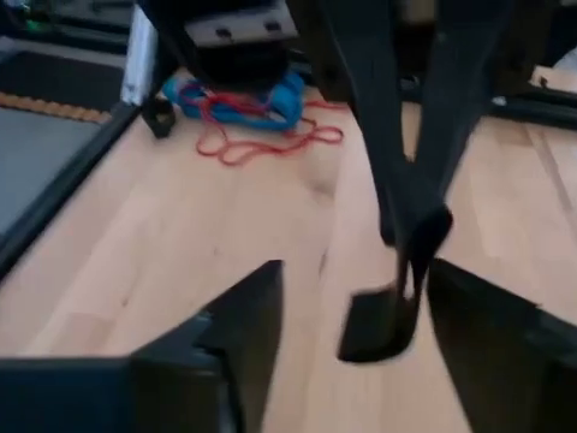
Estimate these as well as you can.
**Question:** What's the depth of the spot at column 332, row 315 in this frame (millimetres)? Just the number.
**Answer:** 293

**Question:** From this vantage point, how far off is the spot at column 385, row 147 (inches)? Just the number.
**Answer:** 3.8

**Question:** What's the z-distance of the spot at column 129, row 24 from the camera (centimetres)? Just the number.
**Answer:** 54.6

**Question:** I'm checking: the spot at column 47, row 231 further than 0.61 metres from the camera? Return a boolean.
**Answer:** false

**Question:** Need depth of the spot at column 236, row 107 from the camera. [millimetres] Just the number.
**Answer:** 445

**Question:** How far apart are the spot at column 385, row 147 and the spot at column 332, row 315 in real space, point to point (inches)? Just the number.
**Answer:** 8.6

